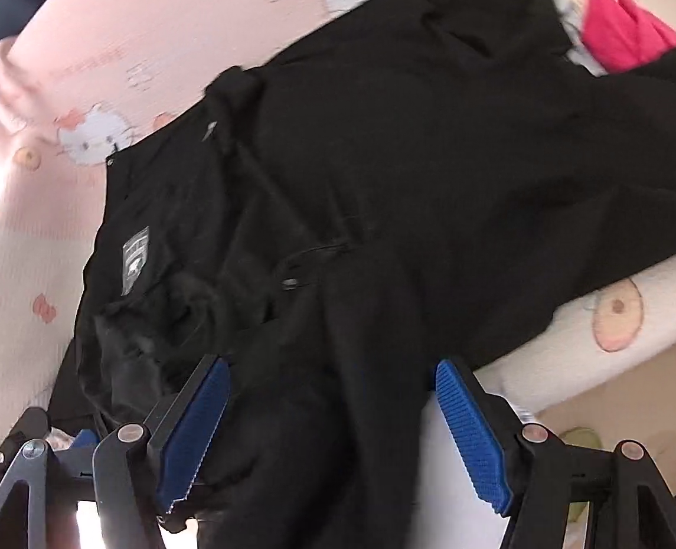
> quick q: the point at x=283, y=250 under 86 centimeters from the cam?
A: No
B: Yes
B
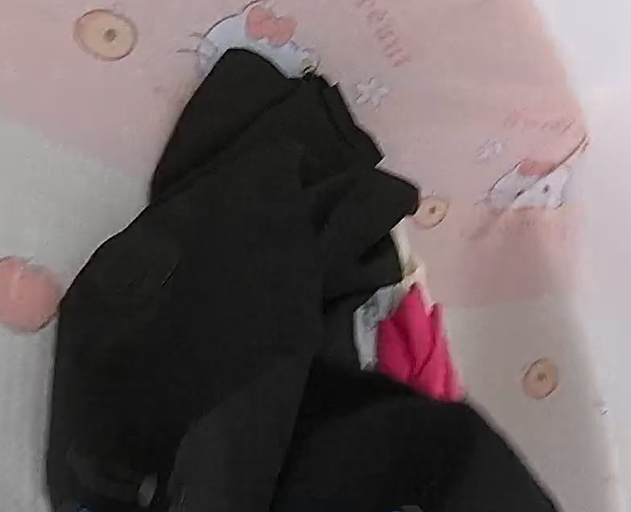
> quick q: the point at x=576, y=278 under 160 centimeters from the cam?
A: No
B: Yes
B
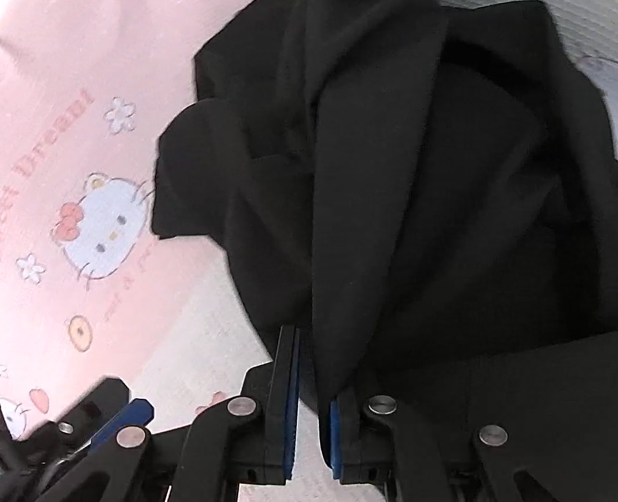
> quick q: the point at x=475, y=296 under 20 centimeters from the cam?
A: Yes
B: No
A
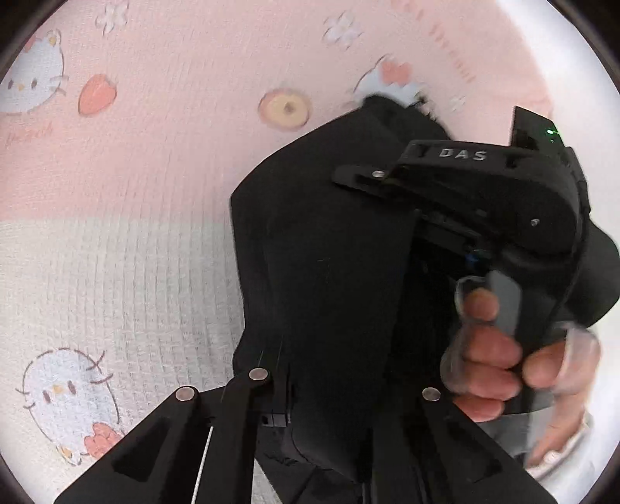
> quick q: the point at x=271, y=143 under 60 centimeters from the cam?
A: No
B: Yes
B
